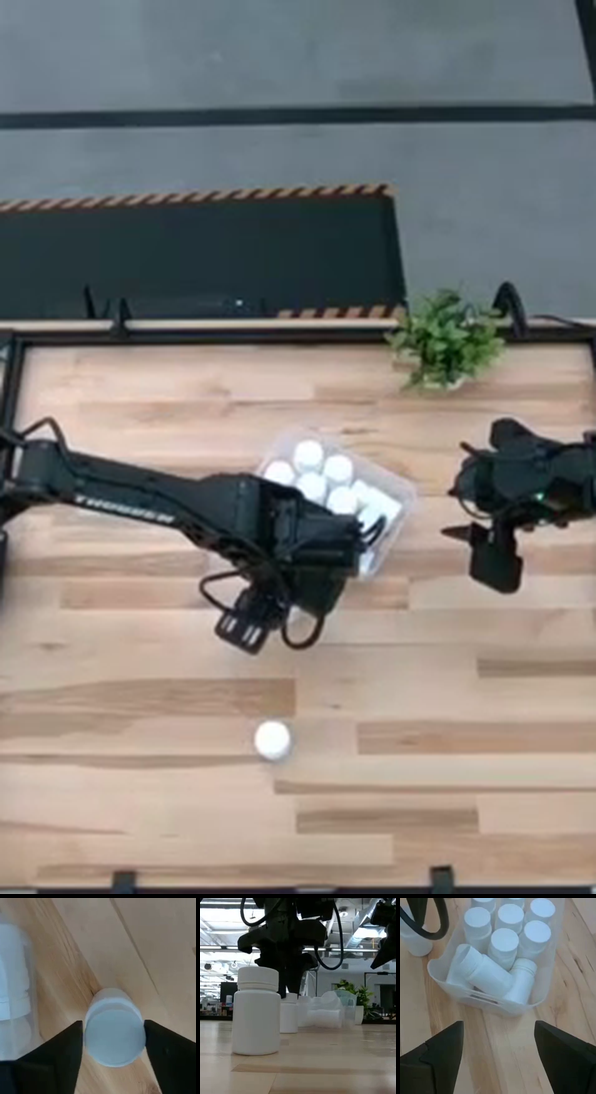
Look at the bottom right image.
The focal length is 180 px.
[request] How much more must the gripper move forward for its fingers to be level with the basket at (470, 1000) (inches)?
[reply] 5.9in
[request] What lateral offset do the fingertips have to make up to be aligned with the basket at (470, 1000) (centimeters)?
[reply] 2.9cm left
